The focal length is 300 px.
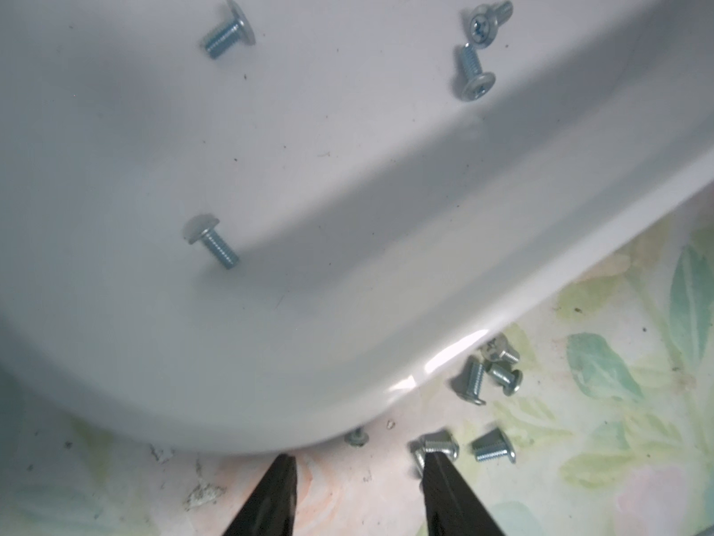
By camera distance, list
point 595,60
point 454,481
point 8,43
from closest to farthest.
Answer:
point 454,481, point 8,43, point 595,60

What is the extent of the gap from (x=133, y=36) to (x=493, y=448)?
0.197m

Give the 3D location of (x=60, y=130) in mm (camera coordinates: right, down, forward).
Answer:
(-95, -41, 100)

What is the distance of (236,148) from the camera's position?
0.107 metres

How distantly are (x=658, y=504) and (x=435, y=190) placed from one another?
0.616 feet

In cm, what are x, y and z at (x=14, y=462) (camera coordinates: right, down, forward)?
(-12.3, 6.5, 10.6)

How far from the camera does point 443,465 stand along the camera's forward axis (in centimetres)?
7.9

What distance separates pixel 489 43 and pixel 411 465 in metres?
0.159

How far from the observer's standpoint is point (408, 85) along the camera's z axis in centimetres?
11.2

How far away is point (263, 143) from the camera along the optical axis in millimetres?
108

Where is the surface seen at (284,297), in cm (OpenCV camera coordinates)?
(-2.7, 1.0, 11.1)

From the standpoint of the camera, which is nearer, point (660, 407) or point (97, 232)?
point (97, 232)

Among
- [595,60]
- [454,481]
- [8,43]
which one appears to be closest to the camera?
[454,481]

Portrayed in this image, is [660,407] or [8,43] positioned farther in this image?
[660,407]

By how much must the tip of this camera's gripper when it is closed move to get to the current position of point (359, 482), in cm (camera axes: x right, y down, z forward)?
(-0.1, 2.9, 2.9)

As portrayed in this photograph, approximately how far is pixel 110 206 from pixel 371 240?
89mm

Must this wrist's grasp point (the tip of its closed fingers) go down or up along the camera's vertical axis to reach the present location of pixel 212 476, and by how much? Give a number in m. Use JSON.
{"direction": "down", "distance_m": 0.021}

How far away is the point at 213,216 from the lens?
0.351ft

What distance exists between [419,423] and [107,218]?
0.136 m

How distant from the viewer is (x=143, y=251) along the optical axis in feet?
0.342

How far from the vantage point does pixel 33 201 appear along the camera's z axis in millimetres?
101

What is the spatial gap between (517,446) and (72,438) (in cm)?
17.9

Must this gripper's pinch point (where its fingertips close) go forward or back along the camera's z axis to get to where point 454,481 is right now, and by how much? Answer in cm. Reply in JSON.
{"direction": "back", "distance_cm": 2.0}

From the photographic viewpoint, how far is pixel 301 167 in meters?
0.110

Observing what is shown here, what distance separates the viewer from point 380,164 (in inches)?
4.44

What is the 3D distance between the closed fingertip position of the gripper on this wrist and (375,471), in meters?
0.039
